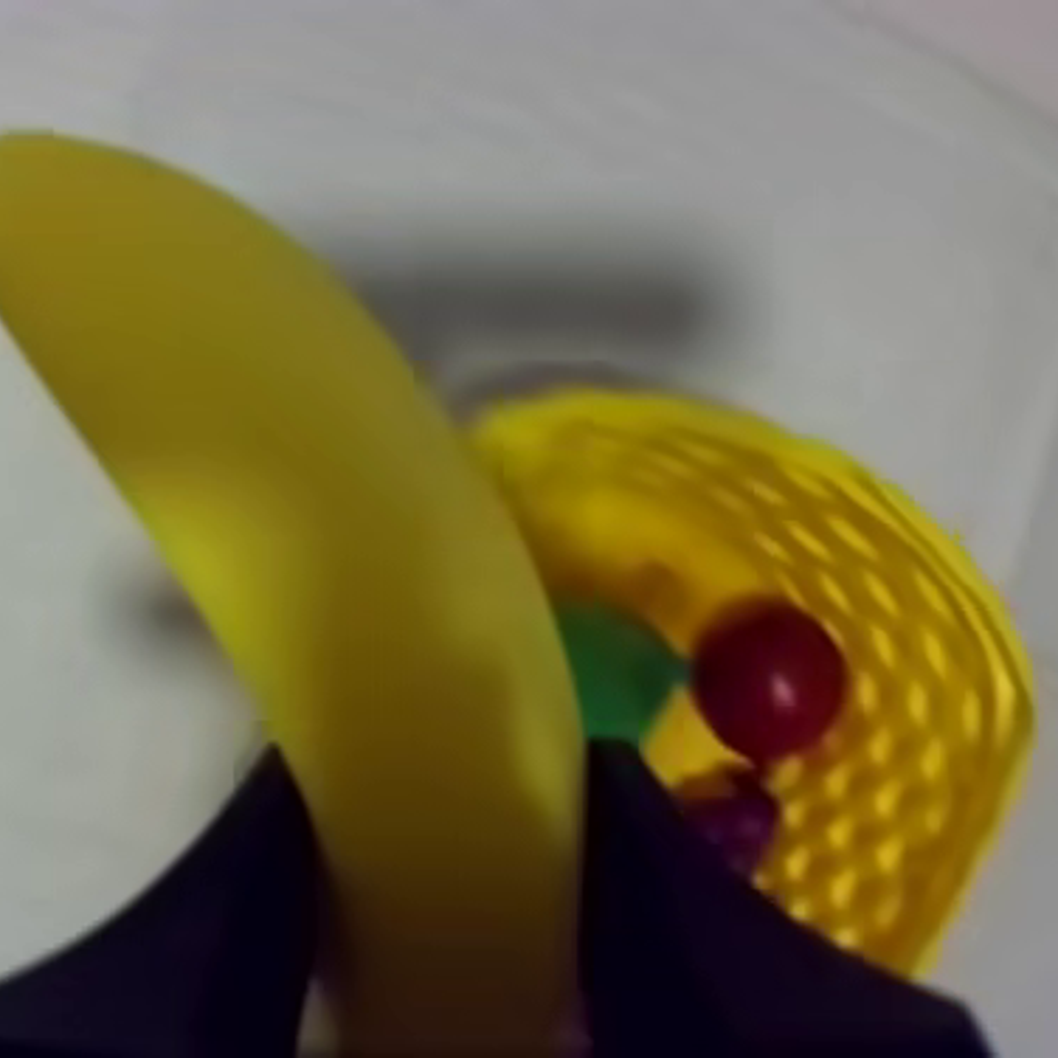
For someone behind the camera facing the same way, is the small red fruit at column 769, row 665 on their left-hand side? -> no
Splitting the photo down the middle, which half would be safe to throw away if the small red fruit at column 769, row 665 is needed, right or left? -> left
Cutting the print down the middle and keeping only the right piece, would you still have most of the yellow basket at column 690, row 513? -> yes
